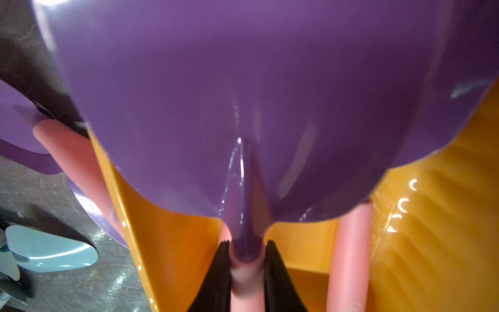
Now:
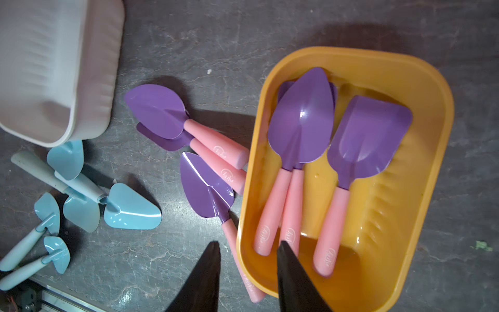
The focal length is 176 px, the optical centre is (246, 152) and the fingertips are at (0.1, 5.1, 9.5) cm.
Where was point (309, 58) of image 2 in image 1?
out of view
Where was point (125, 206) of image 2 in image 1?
[35, 252]
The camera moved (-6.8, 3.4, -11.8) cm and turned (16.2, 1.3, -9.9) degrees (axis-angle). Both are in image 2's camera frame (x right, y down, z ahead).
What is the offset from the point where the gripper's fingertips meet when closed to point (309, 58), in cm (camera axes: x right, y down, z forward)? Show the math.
In image 1: out of view, so can't triangulate
Estimated depth ≈ 17.2 cm
Right of the camera ≈ 6.2 cm
Down from the camera ≈ -8.6 cm
Offset = (right, down, depth) − fingertips = (6.2, -8.6, 17.2) − (0.1, 5.1, 9.5) = (6.1, -13.7, 7.7) cm
Between the fingers? no
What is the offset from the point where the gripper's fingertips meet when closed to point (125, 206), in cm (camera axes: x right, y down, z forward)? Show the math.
In image 1: (35, 252)
Lens distortion: small
Without the rotation = (35, 252) rotated by (-16.2, -1.3, 9.9) degrees = (-43, 285)
Parallax in x = -43 − 125 = -168 px
Pixels from centre = -43 − 246 = -289 px
Depth = (focal length × move right − pixels from centre × move ahead) / parallax = (176 × (-6.8) − (-289) × (-11.8)) / (-168) = (-1196.8 − 3410.2) / (-168) = -4607 / (-168) = 27.4 cm
Right of the camera ≈ -18.9 cm
Down from the camera ≈ 7.8 cm
Offset = (right, down, depth) − fingertips = (-18.9, 7.8, 27.4) − (0.1, 5.1, 9.5) = (-19.0, 2.7, 17.9) cm
Between the fingers? no
